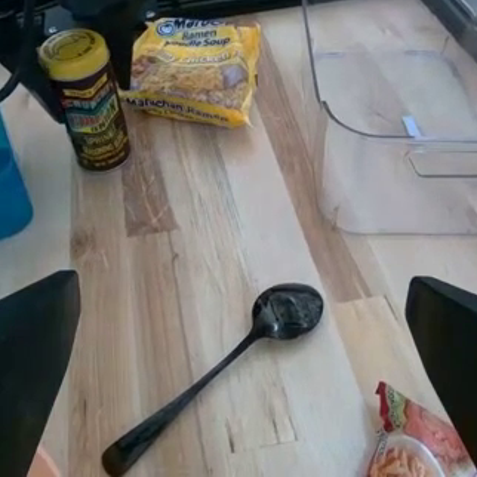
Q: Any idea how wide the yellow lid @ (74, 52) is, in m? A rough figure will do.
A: I'd say 0.04 metres.
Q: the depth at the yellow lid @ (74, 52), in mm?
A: Roughly 338 millimetres.
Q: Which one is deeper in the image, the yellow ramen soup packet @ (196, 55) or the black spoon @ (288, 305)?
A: It would be the yellow ramen soup packet.
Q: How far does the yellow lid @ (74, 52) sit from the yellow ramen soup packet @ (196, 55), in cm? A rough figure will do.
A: roughly 14 centimetres
